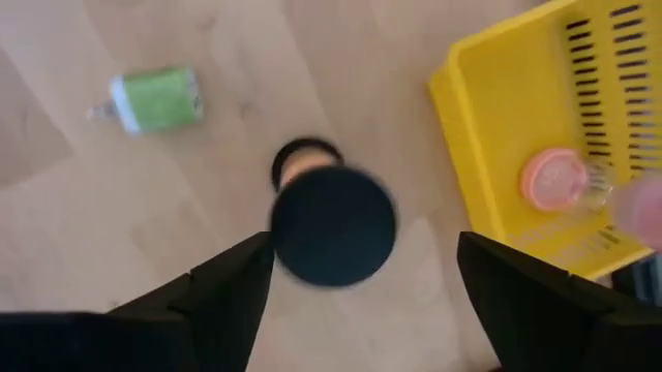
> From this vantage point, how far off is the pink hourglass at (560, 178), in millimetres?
207 mm
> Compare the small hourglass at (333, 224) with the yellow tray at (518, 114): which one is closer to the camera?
The small hourglass
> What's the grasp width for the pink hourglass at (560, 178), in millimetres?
42 mm
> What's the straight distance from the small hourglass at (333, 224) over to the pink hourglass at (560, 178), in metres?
0.179 m
